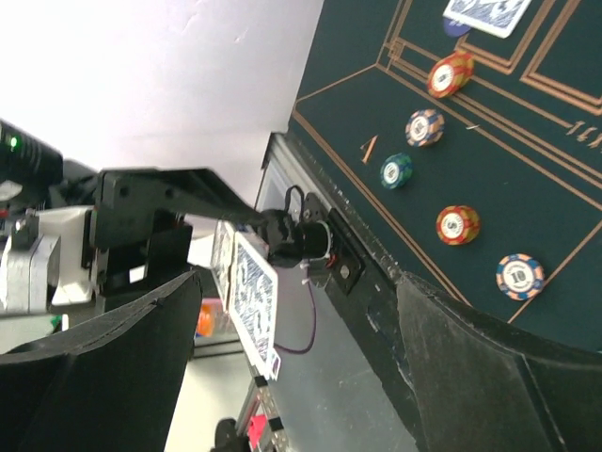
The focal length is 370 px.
**Compared with panning right, does panning the camera left carry less or more chance of the card @ 496,18 blocking the middle of the view?**
Less

**To pan the camera from the card @ 496,18 toward the teal chip @ 396,169, which way should it not turn, left or right?**
Right

**Measuring in pixels up from the bottom edge of the photo, is the card @ 496,18 at a lesser height than the teal chip @ 396,169?**
No

